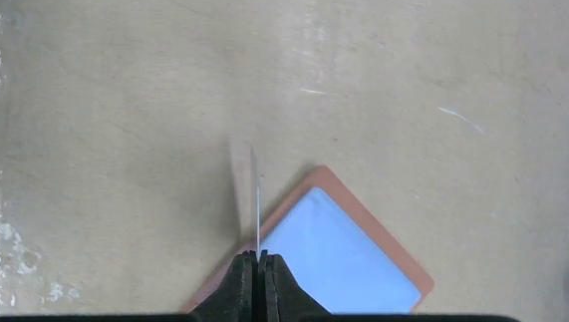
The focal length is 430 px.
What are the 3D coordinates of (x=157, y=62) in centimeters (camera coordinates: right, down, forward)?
(-6.6, -5.1, 22.2)

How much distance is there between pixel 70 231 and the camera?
20.6cm

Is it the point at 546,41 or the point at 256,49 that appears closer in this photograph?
the point at 256,49

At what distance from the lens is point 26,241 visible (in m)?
0.200

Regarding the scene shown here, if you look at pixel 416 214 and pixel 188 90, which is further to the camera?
pixel 416 214

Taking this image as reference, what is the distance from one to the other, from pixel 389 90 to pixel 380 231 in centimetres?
8.4

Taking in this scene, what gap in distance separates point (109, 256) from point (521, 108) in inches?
10.63

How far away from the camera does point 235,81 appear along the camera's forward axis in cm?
23.3

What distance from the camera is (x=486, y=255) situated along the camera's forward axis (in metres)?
0.280

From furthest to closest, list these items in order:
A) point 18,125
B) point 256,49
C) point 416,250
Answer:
point 416,250 > point 256,49 > point 18,125

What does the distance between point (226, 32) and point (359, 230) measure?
0.130 meters

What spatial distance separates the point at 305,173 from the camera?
9.61 inches

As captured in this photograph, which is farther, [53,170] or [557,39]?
[557,39]

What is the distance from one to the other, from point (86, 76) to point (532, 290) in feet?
0.994

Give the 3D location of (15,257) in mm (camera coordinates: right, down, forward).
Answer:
(-128, 46, 199)

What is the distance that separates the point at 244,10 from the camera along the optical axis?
23.6cm

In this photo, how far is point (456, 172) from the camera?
0.901ft

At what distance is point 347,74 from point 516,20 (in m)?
0.131

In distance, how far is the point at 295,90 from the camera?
244mm

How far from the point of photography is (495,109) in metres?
0.285

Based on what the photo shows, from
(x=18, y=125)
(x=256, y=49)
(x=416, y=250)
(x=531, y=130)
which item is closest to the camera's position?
(x=18, y=125)

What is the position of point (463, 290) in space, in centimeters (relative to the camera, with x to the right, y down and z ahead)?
(11.2, 8.1, 27.3)

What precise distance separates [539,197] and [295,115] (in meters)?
0.179
